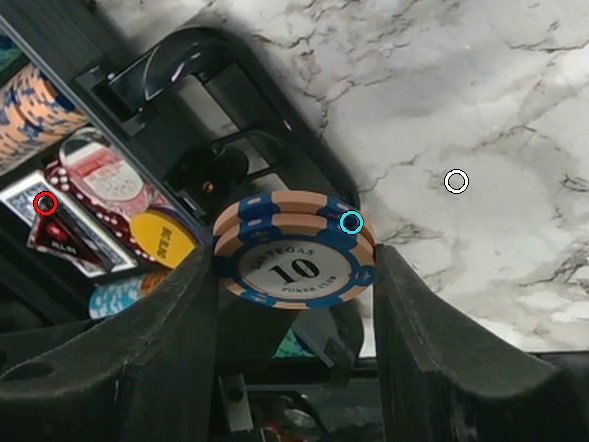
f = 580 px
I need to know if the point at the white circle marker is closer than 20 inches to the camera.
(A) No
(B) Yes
(B)
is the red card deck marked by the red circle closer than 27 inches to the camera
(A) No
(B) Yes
(B)
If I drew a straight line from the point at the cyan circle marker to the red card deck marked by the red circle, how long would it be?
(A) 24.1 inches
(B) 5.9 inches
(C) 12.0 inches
(C)
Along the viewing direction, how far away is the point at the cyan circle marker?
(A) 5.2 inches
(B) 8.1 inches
(A)
